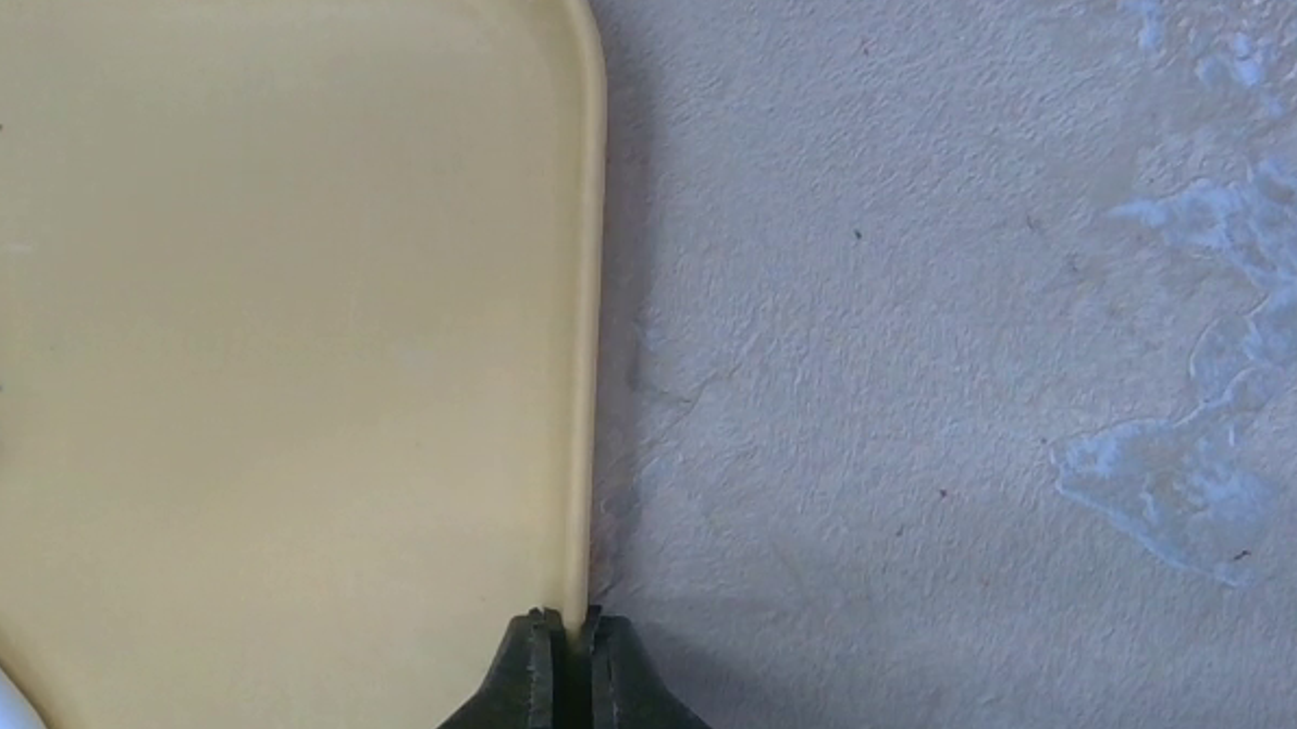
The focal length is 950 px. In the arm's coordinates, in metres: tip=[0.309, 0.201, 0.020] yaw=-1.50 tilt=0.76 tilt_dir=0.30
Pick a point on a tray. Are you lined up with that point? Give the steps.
Tray: pixel (183, 155)
Where the gripper would land if lowered vertically: (585, 608)
Error right in the image: about -0.068 m
Error up in the image: about 0.075 m
Image right, in the arm's axes = (cos(yaw), sin(yaw)) = (cos(-1.50), sin(-1.50)) = (0.071, -0.997)
Image up, in the arm's axes = (-sin(yaw), cos(yaw)) = (0.997, 0.071)
Move = error right * image right + error up * image up = -0.068 * (0.071, -0.997) + 0.075 * (0.997, 0.071) = (0.070, 0.073) m
New position = tip + move = (0.309, 0.201) + (0.070, 0.073) = (0.379, 0.274) m
Length of the move = sqrt(0.070^2 + 0.073^2) = 0.101 m
Lined up (within 0.02 m)? 0.101 >= 0.02, so no
